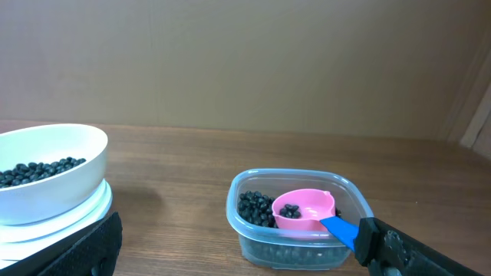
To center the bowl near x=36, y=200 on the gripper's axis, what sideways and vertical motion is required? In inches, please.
8.5 in left, 3.7 in down
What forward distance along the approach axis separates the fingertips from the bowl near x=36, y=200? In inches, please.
5.2 in
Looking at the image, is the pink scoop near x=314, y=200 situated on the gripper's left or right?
right
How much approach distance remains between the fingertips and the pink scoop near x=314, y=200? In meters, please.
0.187 m
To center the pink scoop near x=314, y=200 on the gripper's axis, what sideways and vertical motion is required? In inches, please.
3.6 in right, 5.3 in down
